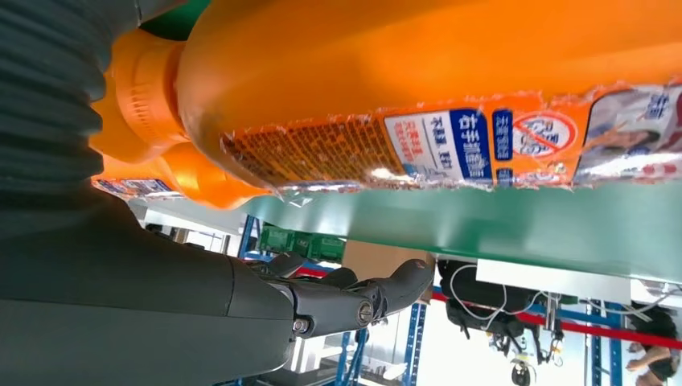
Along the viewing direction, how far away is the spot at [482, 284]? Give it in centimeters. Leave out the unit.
84.9
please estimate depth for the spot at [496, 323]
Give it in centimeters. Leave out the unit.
84.9
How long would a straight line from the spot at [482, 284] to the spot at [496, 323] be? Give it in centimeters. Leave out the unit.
10.4
